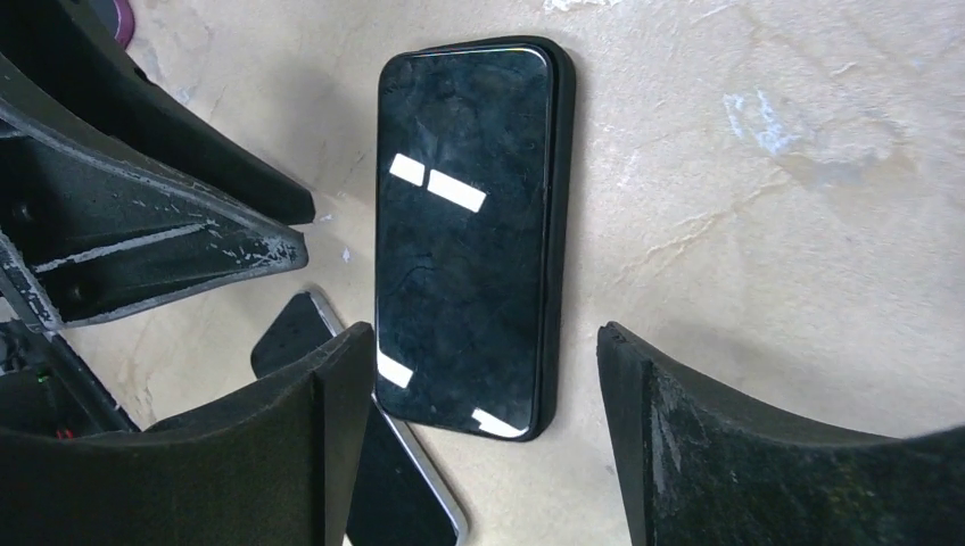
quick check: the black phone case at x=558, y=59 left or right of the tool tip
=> right
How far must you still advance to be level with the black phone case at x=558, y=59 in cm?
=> approximately 8.2 cm
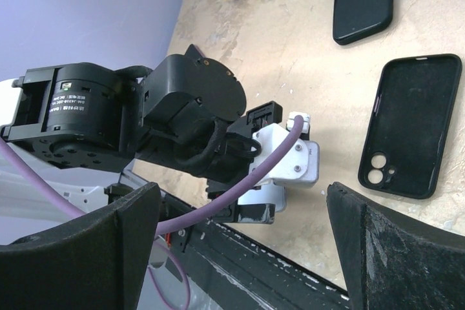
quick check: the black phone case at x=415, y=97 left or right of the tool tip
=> right
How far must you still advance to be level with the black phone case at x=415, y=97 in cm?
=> approximately 15.7 cm
